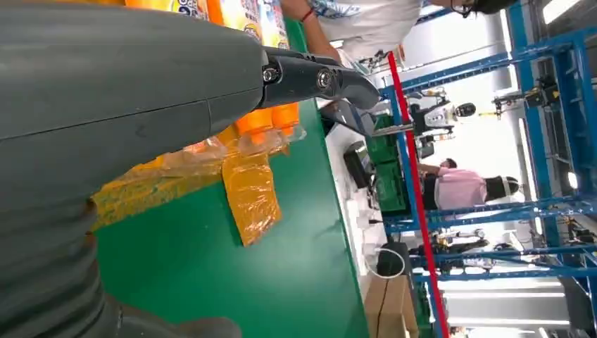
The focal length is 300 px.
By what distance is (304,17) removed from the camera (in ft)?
2.65

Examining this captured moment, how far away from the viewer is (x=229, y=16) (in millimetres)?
377

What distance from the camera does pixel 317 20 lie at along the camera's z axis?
0.84 m
